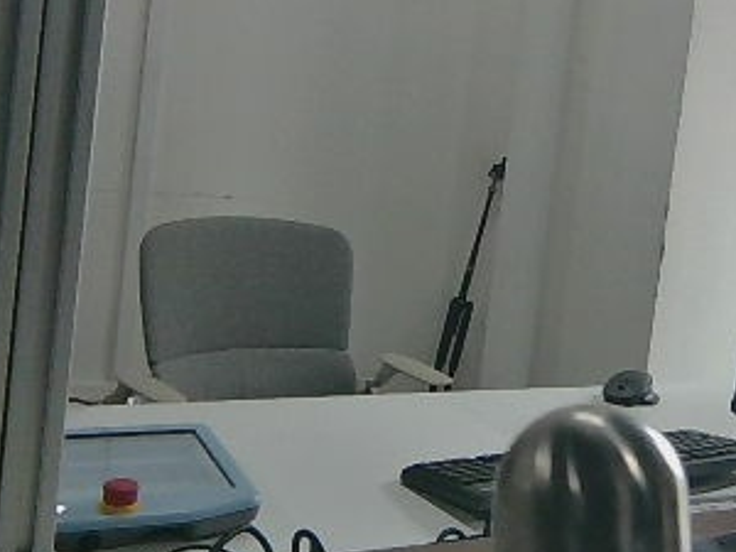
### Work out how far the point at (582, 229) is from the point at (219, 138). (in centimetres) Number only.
87.4

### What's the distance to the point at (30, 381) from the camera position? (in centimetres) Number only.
63.5

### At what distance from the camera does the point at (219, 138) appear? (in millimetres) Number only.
2711

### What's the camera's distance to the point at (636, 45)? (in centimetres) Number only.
248.7

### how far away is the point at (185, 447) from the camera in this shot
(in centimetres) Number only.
119.1

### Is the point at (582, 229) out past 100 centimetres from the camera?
Yep

